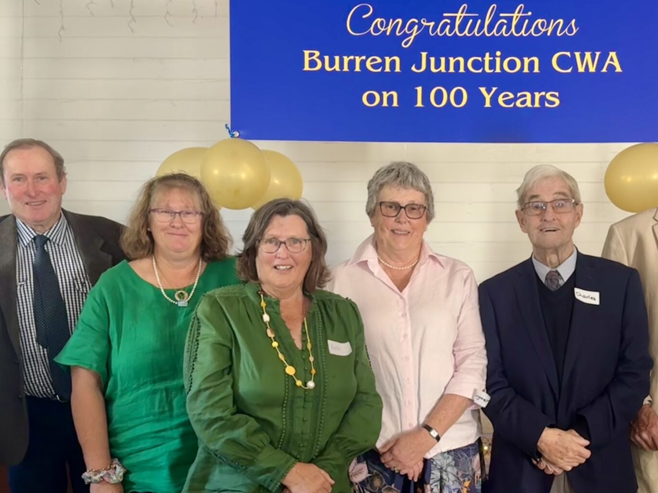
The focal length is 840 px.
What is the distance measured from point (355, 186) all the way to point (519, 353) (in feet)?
9.08

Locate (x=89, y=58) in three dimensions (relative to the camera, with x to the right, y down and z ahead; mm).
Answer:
(-1406, -1101, 5269)

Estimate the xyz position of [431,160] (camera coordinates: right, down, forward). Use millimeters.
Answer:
(621, -514, 5102)

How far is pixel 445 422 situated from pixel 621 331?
1.98 feet

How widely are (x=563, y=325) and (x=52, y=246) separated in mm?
1683

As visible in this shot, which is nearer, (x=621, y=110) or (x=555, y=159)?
(x=621, y=110)

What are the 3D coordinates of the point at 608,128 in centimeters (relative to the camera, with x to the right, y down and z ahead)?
(120, -50, 357)

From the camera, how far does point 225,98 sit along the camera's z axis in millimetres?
5234

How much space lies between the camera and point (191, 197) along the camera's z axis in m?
2.47

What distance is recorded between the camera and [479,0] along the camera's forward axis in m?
3.66

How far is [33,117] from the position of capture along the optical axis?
5311mm

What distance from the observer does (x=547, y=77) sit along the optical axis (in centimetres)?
361

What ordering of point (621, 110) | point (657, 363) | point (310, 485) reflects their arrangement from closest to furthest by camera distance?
1. point (310, 485)
2. point (657, 363)
3. point (621, 110)

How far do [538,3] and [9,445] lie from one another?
2.70 meters

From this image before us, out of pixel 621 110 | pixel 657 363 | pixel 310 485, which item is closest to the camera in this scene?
pixel 310 485

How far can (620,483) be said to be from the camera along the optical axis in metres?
2.41

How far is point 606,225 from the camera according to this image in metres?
4.96

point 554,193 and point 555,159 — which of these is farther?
point 555,159

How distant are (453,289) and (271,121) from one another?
1.45 m

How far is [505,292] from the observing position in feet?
8.36

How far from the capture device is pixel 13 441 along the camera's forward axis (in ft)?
9.09

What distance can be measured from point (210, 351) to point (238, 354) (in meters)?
0.07

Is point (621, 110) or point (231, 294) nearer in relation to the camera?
point (231, 294)
